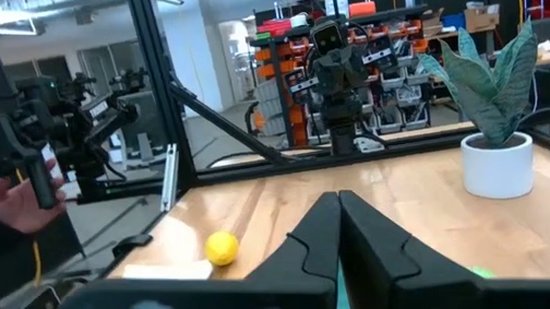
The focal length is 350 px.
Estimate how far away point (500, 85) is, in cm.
46.1
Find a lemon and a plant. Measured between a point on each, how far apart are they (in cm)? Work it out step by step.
Lemon: pixel (220, 242), depth ≈ 45.8 cm
Plant: pixel (490, 92), depth ≈ 46.5 cm
Gap across the image ≈ 40.6 cm
Depth gap = 46.5 - 45.8 = 0.7 cm
Distance = sqrt(gap across the image^2 + depth gap^2) = sqrt(40.6^2 + 0.7^2) = 40.6 cm
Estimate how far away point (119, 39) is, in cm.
494.0
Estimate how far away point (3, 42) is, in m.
4.722
